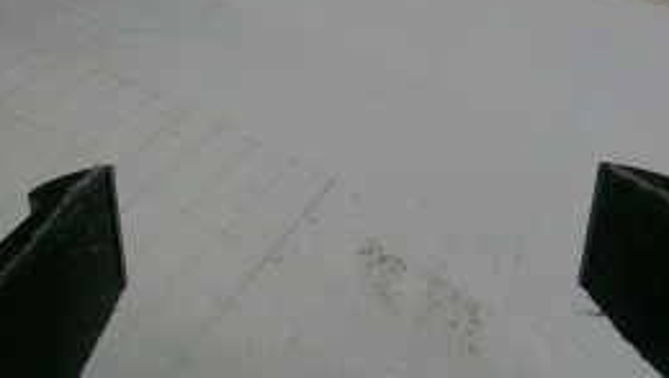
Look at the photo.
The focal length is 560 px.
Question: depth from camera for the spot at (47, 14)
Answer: Around 30.4 cm

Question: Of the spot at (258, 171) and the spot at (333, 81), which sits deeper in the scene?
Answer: The spot at (333, 81)

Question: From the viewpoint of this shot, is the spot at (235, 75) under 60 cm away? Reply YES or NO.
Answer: YES

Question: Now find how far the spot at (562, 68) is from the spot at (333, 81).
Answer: Around 12.6 cm

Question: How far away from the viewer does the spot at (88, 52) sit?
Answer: Around 28.1 cm

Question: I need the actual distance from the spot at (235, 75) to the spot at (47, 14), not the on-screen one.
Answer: Around 12.5 cm

